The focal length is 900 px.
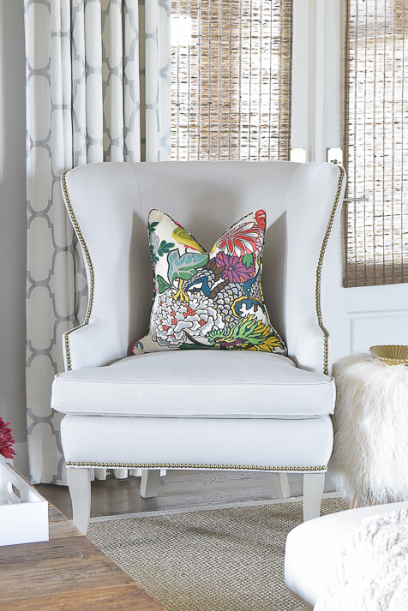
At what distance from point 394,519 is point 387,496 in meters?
1.12

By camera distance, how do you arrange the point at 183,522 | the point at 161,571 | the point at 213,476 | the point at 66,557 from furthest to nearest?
the point at 213,476 → the point at 183,522 → the point at 161,571 → the point at 66,557

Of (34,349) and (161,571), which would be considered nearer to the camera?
(161,571)

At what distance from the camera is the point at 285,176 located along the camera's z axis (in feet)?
9.79

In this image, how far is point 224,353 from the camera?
264cm

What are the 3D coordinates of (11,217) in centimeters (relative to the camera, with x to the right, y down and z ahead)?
(-71, -32, 331)

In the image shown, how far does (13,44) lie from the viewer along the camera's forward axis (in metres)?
3.26

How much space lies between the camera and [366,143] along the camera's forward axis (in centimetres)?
374

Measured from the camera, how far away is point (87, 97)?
3237 mm

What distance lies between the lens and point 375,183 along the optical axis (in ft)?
12.3

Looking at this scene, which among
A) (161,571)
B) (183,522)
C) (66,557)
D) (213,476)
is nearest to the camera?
(66,557)

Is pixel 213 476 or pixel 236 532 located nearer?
pixel 236 532

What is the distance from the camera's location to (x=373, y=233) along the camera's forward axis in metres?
3.78

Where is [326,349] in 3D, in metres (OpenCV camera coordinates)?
(0.35, 0.12, 2.54)

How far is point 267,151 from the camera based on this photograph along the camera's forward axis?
3656 millimetres

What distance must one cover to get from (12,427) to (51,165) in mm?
973

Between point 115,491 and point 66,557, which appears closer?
point 66,557

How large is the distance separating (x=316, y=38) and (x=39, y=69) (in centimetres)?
113

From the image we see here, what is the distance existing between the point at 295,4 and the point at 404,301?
51.0 inches

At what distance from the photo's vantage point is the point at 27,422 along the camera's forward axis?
334 cm

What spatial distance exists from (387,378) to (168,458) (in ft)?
2.10

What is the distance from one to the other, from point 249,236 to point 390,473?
865mm

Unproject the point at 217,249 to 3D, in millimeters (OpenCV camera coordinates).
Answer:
(42, -173, 2802)
